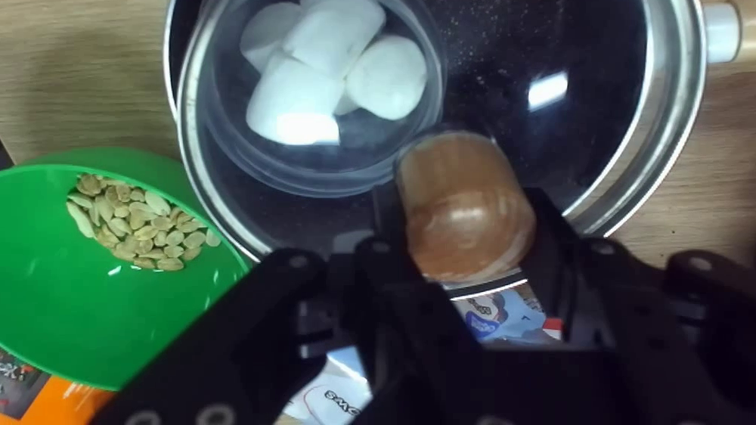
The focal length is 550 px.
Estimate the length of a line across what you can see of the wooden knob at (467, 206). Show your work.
Real size ≈ 4.6 cm
Edge pixels: (454, 130), (480, 282)
Apparent size = √((480 − 454)² + (282 − 130)²) = 154 px
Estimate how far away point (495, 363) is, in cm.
8.5
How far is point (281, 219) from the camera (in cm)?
20.7
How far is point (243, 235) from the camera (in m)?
0.20
